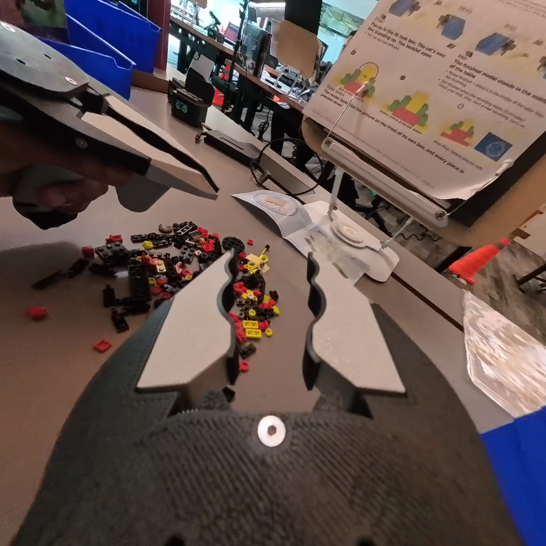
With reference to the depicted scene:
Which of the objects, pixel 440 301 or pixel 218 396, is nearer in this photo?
pixel 218 396

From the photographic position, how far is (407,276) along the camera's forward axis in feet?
1.53

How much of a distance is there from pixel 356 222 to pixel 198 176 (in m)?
0.46

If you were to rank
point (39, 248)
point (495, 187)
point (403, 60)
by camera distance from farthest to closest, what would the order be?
point (403, 60) → point (495, 187) → point (39, 248)

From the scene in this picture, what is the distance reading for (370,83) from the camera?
0.33 m

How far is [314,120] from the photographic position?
36.2cm

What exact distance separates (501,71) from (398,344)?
1.358 ft

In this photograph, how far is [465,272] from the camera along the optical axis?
2.56 m

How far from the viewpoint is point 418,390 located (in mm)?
62

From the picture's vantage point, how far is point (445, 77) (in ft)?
0.98

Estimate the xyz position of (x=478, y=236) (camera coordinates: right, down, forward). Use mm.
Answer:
(267, -48, 298)

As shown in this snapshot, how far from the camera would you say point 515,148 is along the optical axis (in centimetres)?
27.6

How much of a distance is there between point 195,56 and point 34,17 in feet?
10.58

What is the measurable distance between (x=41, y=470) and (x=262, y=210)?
38.3cm

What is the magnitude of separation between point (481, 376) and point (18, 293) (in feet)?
1.75

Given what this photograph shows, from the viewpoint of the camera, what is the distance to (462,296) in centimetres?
50.0

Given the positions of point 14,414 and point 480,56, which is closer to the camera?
point 14,414

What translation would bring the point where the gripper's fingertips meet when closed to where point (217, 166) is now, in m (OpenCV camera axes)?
(-0.114, -0.207, 0.323)

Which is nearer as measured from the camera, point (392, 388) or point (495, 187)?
point (392, 388)

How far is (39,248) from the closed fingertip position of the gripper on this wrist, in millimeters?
221

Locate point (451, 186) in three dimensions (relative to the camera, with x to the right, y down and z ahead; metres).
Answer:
(0.233, -0.113, 0.300)

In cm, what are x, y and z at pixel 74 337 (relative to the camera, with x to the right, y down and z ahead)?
(-15.0, 4.8, 17.3)

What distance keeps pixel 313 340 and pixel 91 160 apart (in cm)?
18.2

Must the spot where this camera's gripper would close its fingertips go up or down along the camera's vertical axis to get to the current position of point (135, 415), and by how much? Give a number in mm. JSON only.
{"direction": "down", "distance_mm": 49}

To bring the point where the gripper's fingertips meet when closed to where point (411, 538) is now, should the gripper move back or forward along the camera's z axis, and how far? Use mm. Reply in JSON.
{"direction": "back", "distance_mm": 115}

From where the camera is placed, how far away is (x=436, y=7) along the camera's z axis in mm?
304

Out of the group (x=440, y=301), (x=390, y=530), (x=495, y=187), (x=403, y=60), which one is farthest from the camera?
(x=440, y=301)
